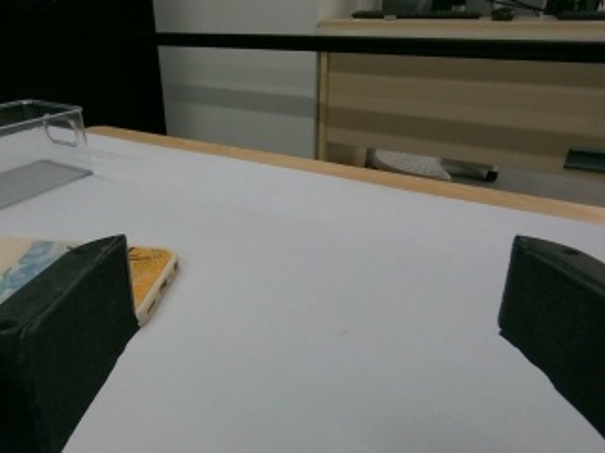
Not the pixel distance, the real one: how far is the spot at pixel (224, 89) from the spot at pixel (588, 116) in mm? -> 1248 mm
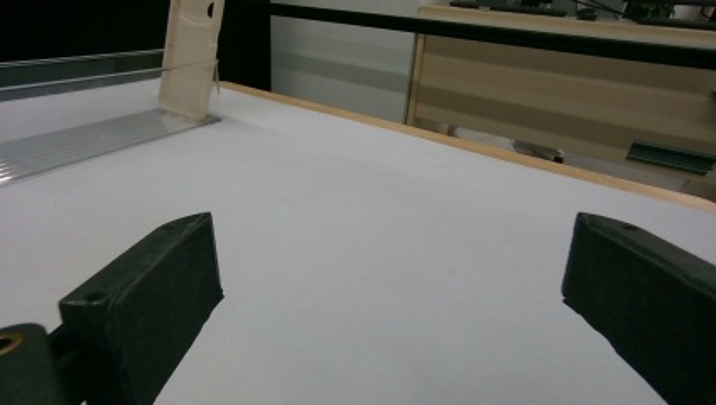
Not the pixel distance, the real one: how far is the spot at pixel (142, 31) from the spot at pixel (181, 130) in mm? -> 962 mm
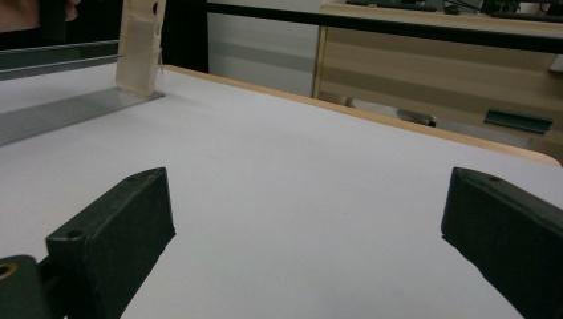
Not the pixel distance, the real one: how far is the spot at pixel (416, 109) from the spot at pixel (421, 249) in mm? -> 1342 mm
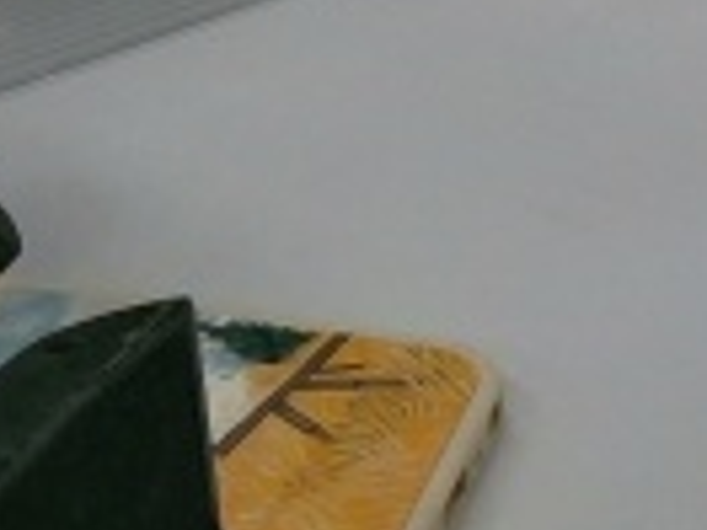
Not the pixel distance, the real one: how far is the spot at pixel (634, 270) from the spot at pixel (270, 109) in mm? -> 145 mm
